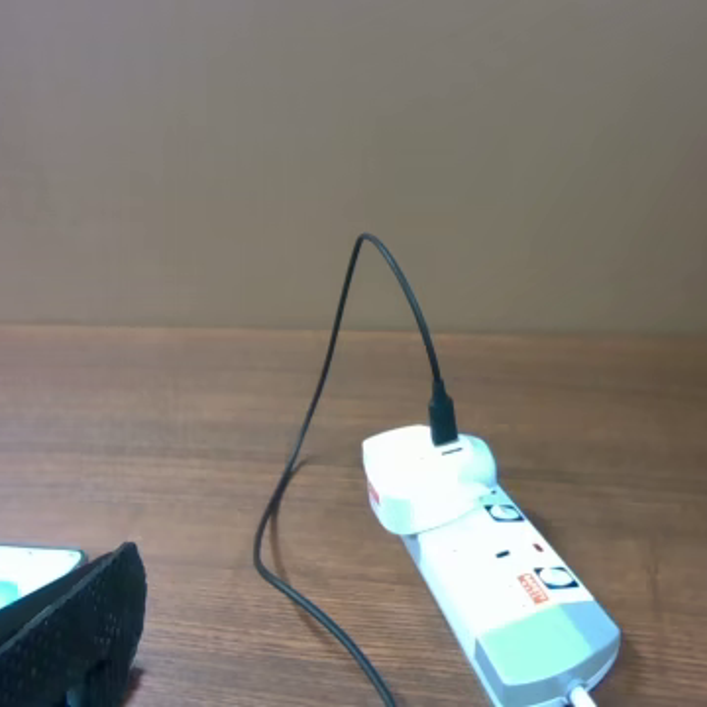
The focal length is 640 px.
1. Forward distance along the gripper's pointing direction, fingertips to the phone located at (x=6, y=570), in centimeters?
19.2 centimeters
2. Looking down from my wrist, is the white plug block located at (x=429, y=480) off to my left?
Yes
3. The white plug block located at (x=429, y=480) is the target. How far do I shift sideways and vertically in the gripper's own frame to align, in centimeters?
Left by 1.3 centimeters / down by 13.0 centimeters
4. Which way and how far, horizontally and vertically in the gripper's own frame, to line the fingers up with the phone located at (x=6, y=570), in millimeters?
Left by 246 millimeters / down by 183 millimeters
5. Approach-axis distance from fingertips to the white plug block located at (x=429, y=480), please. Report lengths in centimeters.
20.6 centimeters
